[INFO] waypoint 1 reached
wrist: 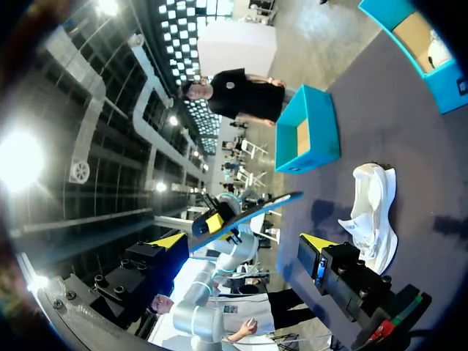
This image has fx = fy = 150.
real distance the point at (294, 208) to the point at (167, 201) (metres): 7.48
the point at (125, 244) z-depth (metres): 4.15
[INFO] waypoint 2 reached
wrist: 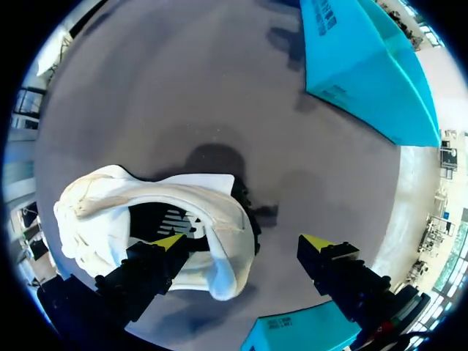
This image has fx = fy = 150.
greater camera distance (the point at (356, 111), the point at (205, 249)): point at (356, 111)
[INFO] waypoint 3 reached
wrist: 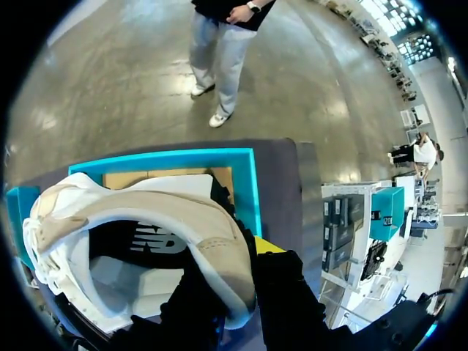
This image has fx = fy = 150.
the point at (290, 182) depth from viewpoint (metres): 0.43
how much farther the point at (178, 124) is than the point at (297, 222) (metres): 0.70
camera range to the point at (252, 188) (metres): 0.26
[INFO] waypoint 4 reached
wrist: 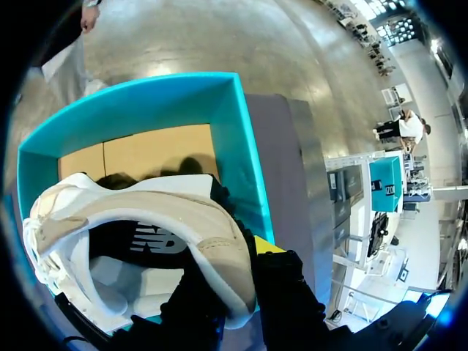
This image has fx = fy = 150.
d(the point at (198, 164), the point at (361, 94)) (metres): 4.20
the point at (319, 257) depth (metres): 0.38
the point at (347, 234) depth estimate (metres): 1.07
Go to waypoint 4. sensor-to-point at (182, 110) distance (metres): 0.20
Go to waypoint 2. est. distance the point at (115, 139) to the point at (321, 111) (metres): 0.29
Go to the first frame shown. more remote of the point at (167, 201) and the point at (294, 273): point at (167, 201)
